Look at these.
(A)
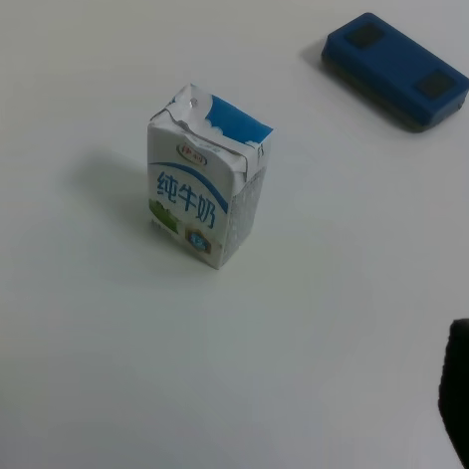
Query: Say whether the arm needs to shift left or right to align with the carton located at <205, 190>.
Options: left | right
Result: right
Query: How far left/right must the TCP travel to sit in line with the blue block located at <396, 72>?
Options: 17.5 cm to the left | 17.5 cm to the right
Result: 17.5 cm to the right
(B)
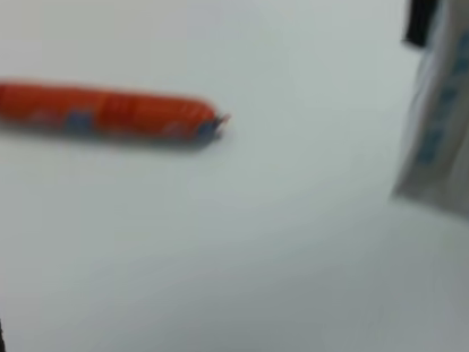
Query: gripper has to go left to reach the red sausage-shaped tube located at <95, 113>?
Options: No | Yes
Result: Yes
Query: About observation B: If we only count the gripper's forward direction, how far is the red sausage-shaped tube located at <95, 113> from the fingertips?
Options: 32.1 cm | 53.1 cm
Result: 32.1 cm
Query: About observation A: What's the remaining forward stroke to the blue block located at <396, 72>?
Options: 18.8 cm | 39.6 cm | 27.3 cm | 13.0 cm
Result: 39.6 cm
